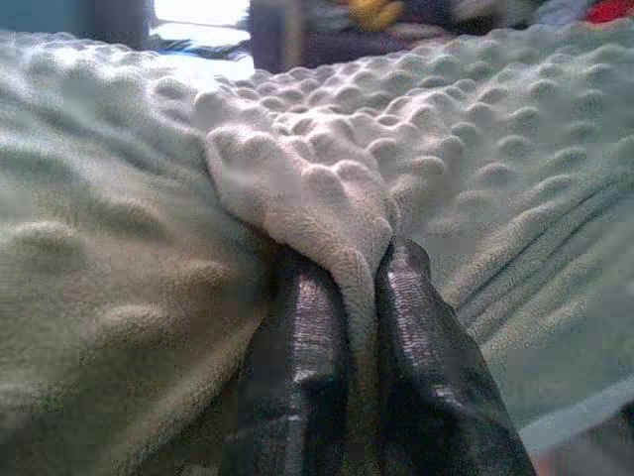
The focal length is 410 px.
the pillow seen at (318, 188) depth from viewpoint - 8.8 centimetres
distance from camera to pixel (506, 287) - 10.4 centimetres
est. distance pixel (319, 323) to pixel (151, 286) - 3.3 centimetres
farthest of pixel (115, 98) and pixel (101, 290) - Pixel (115, 98)
